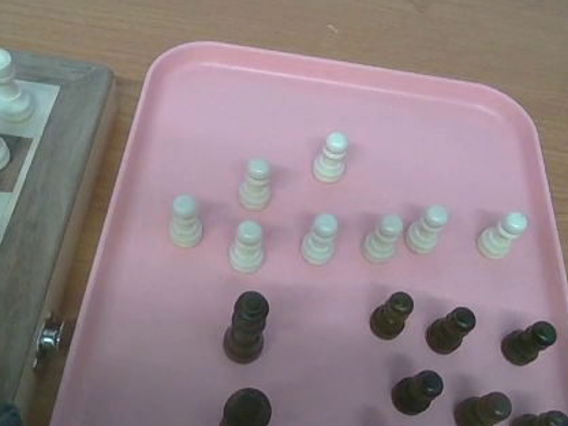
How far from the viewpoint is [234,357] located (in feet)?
0.731

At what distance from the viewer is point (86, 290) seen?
8.72 inches

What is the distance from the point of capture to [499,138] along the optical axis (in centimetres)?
31.6

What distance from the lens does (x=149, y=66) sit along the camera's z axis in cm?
31.6

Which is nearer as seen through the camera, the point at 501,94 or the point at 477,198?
the point at 477,198

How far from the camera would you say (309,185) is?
28.1 cm

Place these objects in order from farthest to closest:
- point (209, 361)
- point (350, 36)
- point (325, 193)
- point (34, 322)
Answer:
point (350, 36), point (325, 193), point (209, 361), point (34, 322)

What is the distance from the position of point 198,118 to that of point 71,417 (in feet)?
0.539

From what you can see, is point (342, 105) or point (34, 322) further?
point (342, 105)

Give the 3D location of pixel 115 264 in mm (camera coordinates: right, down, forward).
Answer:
(-76, 23, 240)

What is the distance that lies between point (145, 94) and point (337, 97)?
109mm

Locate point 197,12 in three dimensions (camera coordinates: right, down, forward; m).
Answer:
(-0.054, -0.125, 0.345)

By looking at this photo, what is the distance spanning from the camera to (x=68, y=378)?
20.1 cm

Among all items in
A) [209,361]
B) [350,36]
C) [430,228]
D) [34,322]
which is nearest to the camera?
[34,322]

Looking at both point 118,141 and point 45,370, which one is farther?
point 118,141

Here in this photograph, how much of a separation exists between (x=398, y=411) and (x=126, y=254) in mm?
140

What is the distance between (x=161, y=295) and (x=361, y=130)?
14.6 centimetres

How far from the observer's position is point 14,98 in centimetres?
24.5

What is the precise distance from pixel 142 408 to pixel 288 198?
12.3 cm

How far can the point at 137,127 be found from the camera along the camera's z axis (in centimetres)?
27.2

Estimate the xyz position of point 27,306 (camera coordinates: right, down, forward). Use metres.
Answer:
(-0.100, 0.036, 0.205)

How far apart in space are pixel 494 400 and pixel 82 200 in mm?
195

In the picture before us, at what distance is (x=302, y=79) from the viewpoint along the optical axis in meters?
0.320
